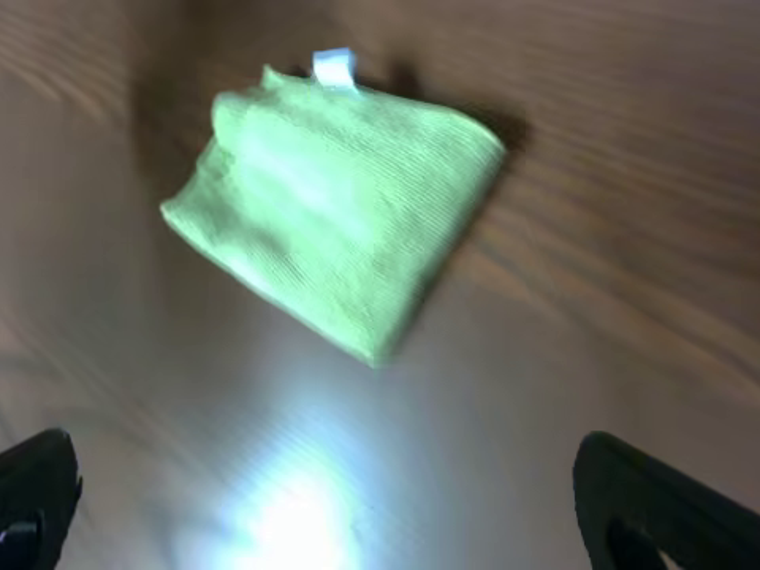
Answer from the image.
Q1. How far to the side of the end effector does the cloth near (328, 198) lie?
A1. 0.4cm right

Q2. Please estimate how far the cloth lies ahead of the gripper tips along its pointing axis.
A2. ~18.6cm

